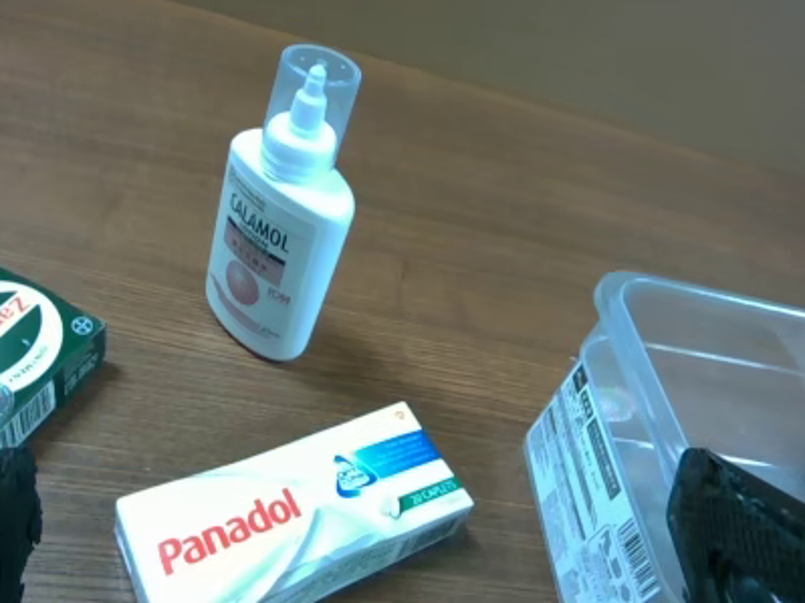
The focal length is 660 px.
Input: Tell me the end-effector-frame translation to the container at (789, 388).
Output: 186 mm to the right, 106 mm down, 157 mm forward
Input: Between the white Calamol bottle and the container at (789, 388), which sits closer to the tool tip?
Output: the white Calamol bottle
